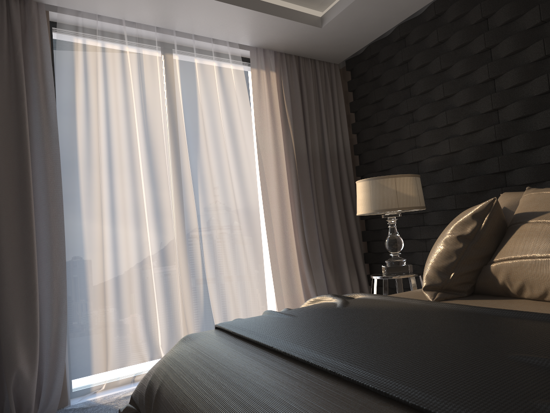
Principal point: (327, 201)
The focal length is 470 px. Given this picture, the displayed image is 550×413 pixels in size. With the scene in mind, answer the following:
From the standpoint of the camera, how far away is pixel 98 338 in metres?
2.96

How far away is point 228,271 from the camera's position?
3.60 metres

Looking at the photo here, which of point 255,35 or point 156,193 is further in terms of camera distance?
point 255,35

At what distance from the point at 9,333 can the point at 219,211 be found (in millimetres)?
1543

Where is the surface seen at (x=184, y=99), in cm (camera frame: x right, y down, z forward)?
(-107, -77, 357)

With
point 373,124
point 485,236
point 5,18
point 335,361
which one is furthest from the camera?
point 373,124

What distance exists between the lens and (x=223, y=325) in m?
1.83

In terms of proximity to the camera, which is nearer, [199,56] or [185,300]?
[185,300]

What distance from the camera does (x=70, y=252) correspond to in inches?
116

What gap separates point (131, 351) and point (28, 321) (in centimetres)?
69

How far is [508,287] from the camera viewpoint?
5.60 feet

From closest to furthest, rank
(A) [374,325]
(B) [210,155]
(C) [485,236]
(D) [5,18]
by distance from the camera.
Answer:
(A) [374,325] < (C) [485,236] < (D) [5,18] < (B) [210,155]

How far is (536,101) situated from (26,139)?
298cm

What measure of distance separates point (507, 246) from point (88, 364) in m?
2.60

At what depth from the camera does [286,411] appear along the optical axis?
3.16ft

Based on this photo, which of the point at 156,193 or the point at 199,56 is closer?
the point at 156,193

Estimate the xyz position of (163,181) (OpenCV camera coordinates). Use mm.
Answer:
(-1147, -142, 3306)

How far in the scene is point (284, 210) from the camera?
3.91m

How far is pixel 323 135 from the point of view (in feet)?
14.0

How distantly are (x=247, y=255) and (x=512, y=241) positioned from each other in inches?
96.2

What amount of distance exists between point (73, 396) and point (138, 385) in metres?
1.45

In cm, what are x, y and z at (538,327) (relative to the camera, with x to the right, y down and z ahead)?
(52, 31, 117)

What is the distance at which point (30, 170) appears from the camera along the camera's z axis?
275cm
